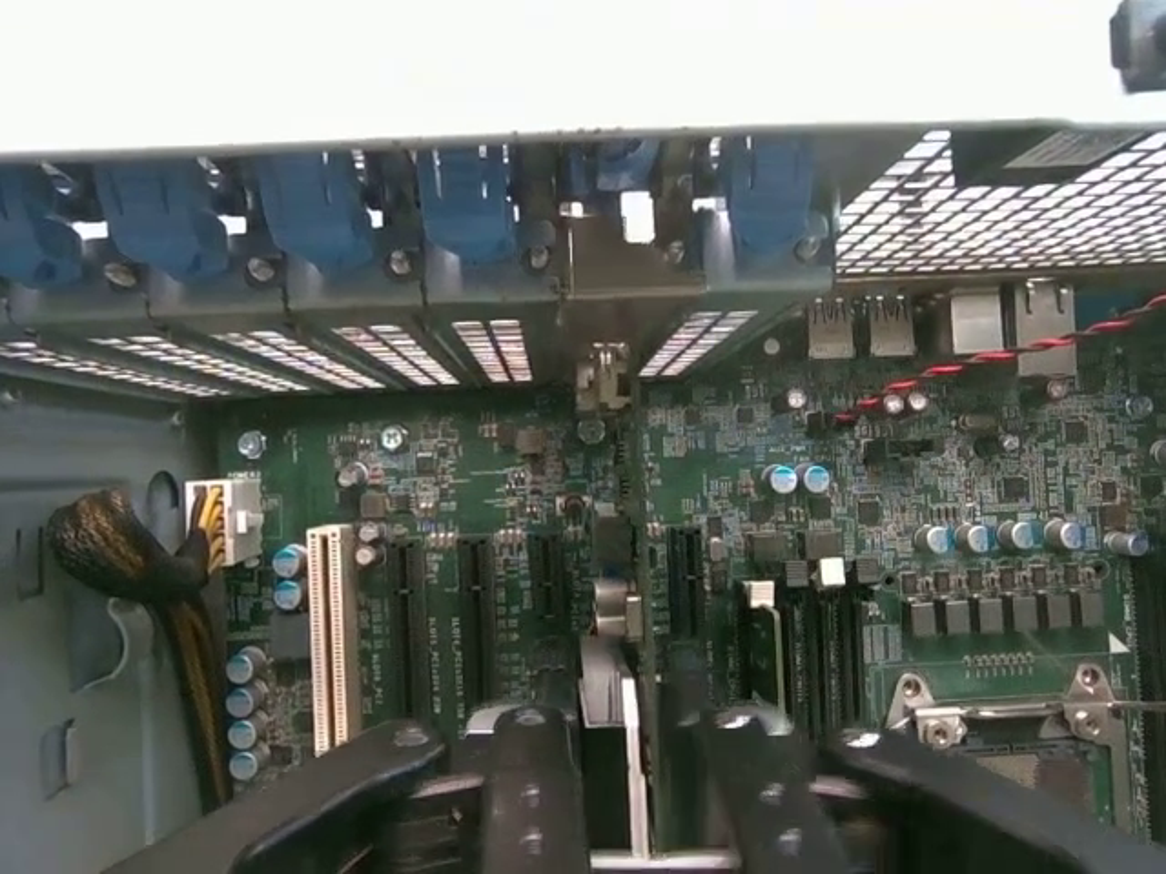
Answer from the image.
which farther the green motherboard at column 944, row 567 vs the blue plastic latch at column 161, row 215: the green motherboard
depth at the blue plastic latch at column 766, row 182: 0.094 m
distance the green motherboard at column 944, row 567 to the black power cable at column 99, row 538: 0.221 m
